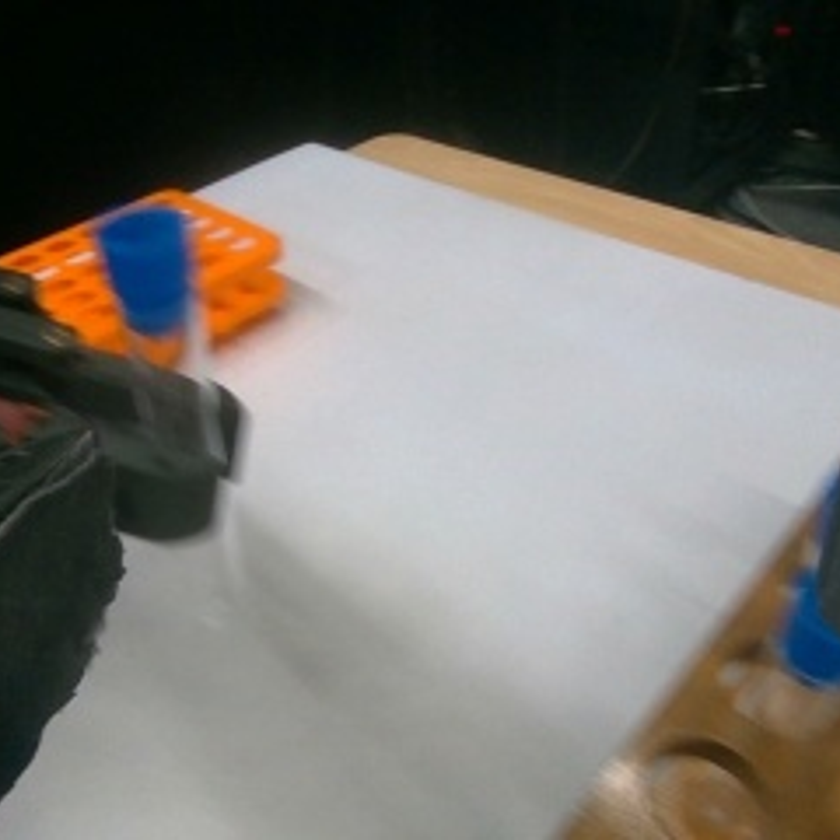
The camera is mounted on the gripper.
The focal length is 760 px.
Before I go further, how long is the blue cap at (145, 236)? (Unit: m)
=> close to 0.021 meters
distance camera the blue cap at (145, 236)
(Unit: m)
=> Looks like 0.128 meters.
